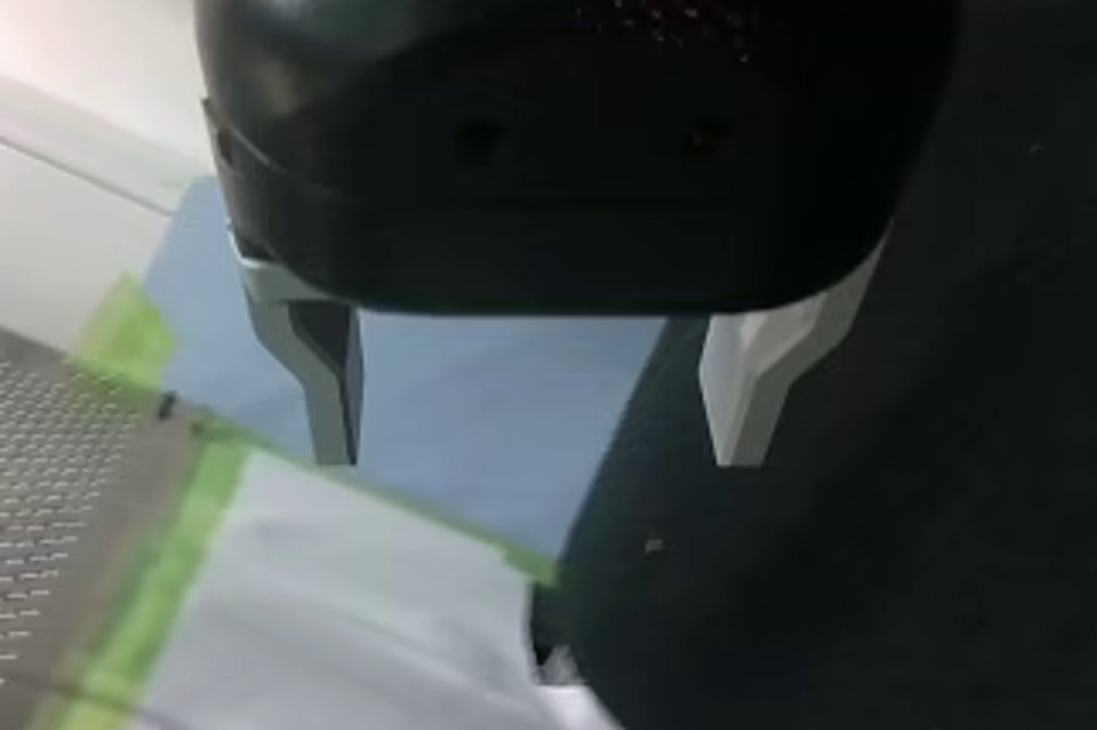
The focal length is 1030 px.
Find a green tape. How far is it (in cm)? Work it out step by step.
Position in the image: (127, 348)
Endpoints: (91, 314), (170, 353)
Size in pixels = √((170 - 91)² + (353 - 314)²) = 88 px
Actual size ≈ 7.2 cm
Distance = focal length × actual size / size in pixels = 1030 × 7.2 / 88 = 84.3 cm
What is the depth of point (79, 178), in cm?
124.8
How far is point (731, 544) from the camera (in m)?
0.685
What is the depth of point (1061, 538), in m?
0.522
